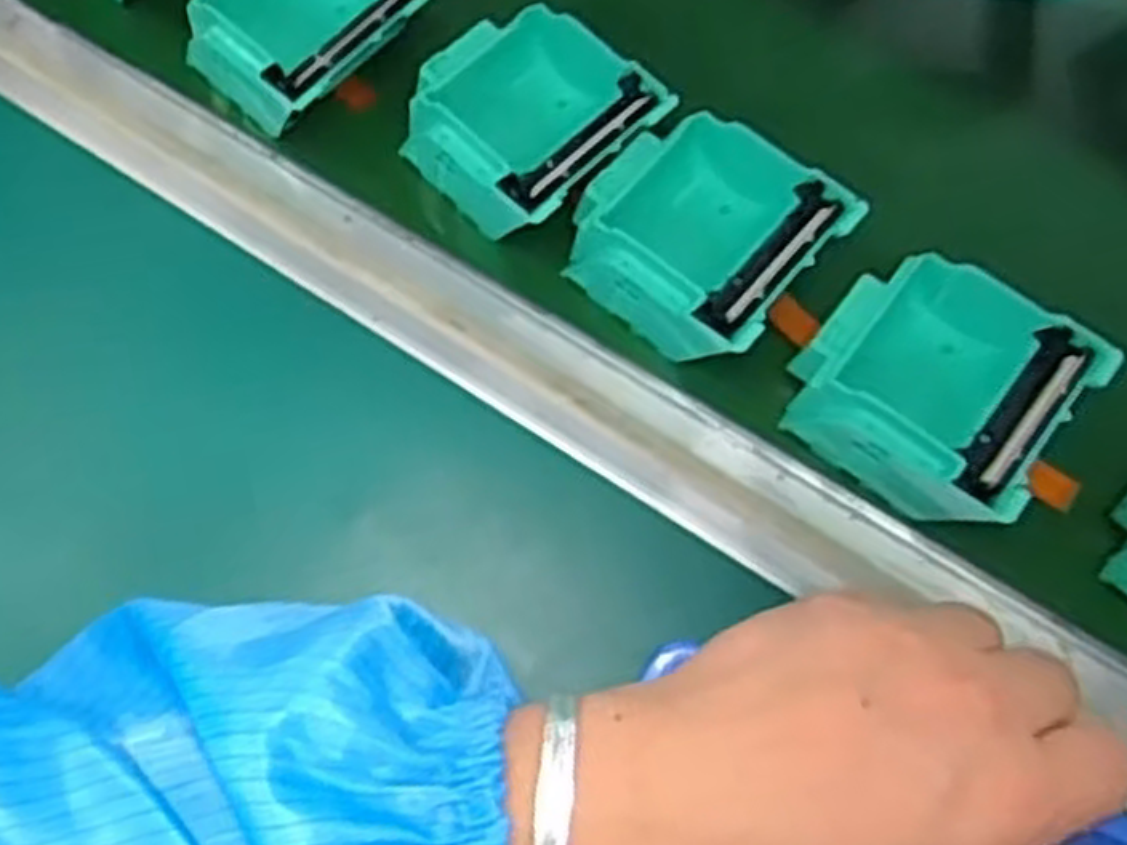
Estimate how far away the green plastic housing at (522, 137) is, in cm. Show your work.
Opposite edges: (432, 186), (600, 39)
Actual span ≈ 8.3 cm
Span in the image = √((600 − 432)² + (186 − 39)²) = 223 px
Focal length ≈ 1220 px
Distance = focal length × actual span ÷ span in the image = 1220 × 8.3 ÷ 223 = 45.4 cm
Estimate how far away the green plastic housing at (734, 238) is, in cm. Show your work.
Opposite edges: (774, 145), (618, 321)
Actual span ≈ 8.4 cm
Span in the image = √((774 − 618)² + (321 − 145)²) = 235 px
Distance = focal length × actual span ÷ span in the image = 1220 × 8.4 ÷ 235 = 43.6 cm
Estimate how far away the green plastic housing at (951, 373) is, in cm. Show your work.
Opposite edges: (809, 343), (1038, 493)
Actual span ≈ 9.1 cm
Span in the image = √((1038 − 809)² + (493 − 343)²) = 274 px
Distance = focal length × actual span ÷ span in the image = 1220 × 9.1 ÷ 274 = 40.5 cm
